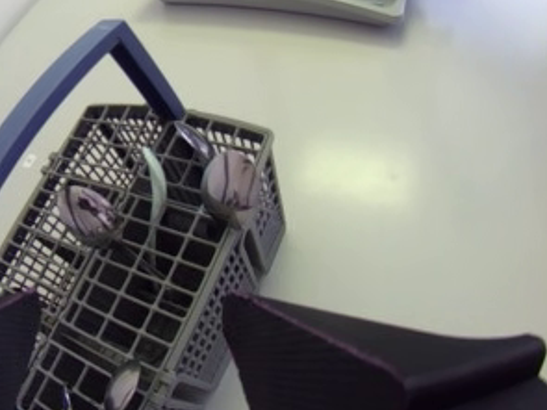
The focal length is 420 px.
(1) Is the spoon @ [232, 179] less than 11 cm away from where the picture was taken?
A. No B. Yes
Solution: A. No
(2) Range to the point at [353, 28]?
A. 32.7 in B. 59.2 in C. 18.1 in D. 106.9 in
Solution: C. 18.1 in
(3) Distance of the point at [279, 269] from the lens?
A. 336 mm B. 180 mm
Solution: A. 336 mm
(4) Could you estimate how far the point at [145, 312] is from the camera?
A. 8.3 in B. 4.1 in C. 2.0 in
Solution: A. 8.3 in
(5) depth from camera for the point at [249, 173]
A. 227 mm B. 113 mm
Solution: A. 227 mm
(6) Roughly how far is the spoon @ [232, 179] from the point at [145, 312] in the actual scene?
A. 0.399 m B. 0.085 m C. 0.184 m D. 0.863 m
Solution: B. 0.085 m
